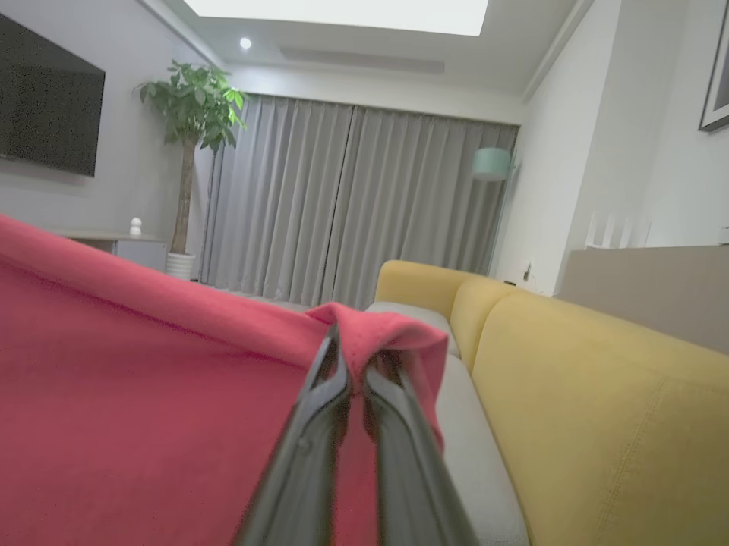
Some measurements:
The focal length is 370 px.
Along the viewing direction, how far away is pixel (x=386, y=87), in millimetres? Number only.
3655
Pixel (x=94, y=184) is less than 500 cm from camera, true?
yes
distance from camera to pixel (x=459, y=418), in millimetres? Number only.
931
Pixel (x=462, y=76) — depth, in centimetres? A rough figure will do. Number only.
343
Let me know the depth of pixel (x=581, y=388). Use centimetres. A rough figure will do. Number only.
63
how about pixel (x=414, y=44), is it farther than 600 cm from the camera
no
